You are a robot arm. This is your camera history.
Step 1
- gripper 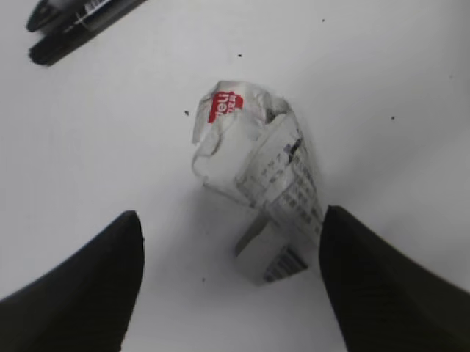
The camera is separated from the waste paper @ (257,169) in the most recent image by 159 millimetres.
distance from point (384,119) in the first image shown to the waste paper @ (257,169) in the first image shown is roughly 59 millimetres
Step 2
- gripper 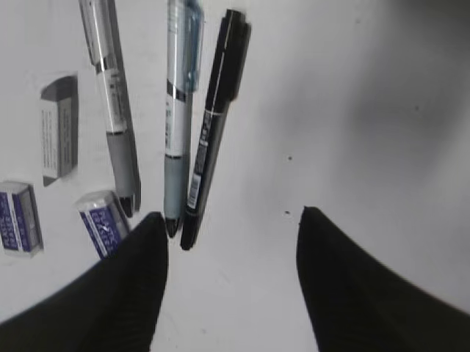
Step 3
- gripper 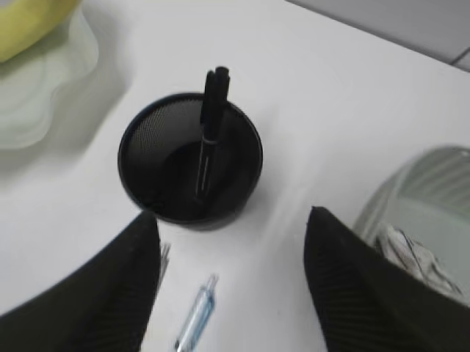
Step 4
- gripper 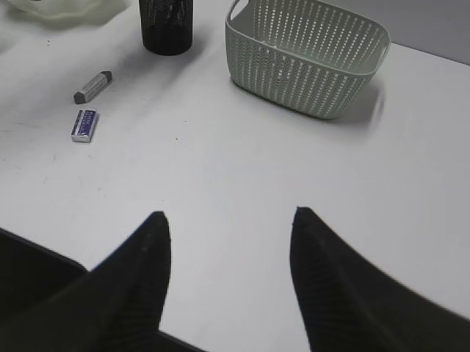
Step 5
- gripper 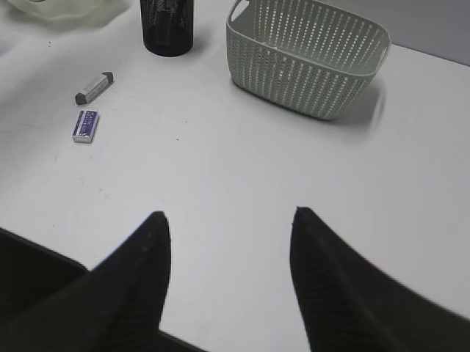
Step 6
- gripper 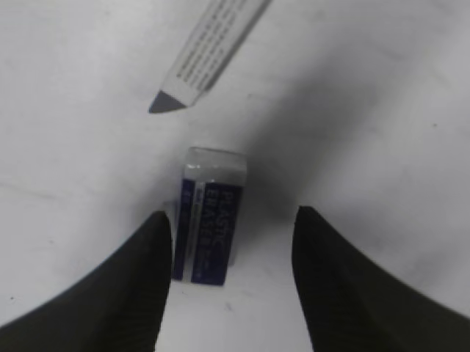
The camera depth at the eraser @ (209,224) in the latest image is 121 millimetres.
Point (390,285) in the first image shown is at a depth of 77 millimetres.
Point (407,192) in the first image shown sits 163 millimetres from the camera.
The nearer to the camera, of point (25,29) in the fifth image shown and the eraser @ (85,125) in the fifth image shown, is the eraser @ (85,125) in the fifth image shown.
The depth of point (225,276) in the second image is 232 millimetres.
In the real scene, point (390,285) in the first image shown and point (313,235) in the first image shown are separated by 76 millimetres, point to point.
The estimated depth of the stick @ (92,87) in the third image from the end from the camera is 472 millimetres.
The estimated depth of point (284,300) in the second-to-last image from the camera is 338 millimetres.
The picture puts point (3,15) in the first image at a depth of 159 millimetres.
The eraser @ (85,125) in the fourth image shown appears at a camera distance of 434 millimetres.
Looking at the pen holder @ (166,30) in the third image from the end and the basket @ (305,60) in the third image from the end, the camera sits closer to the basket.
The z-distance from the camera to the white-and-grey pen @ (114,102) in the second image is 189 millimetres.
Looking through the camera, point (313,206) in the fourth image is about 406 millimetres away.
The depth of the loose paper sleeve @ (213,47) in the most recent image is 91 millimetres.
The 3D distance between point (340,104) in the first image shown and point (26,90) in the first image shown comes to 140 millimetres.
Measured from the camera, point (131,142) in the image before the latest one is 440 millimetres away.
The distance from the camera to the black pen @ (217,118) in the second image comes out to 186 millimetres.
